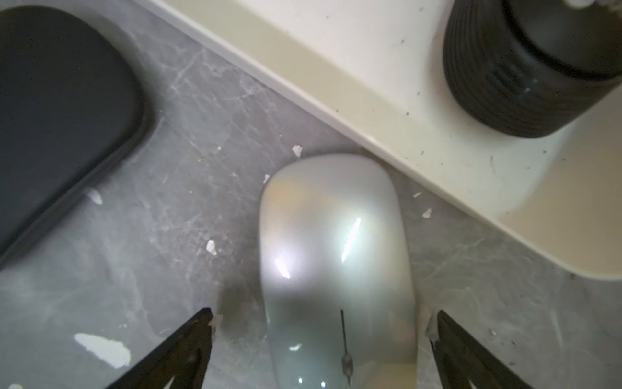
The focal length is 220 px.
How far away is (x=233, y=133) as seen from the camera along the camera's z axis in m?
0.094

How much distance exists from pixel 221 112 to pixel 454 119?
100 millimetres

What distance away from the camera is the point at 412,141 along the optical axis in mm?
94

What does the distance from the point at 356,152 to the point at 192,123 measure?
71mm

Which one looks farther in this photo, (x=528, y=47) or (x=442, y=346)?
(x=442, y=346)

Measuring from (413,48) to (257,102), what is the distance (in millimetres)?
69

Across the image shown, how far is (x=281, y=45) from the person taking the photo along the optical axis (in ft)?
0.298

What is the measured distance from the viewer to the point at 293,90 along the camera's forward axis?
0.089m

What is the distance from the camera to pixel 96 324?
99 mm

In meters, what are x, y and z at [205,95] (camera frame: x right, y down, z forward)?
(-0.046, -0.039, 0.092)

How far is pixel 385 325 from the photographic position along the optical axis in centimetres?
8.6

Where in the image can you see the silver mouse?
(336,252)

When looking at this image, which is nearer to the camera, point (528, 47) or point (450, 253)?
point (528, 47)

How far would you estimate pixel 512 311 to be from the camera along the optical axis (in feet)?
0.339

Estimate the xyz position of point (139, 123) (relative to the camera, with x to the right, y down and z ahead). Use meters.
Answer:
(-0.069, -0.026, 0.086)

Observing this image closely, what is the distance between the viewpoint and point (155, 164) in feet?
0.308

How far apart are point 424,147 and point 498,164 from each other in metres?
0.034
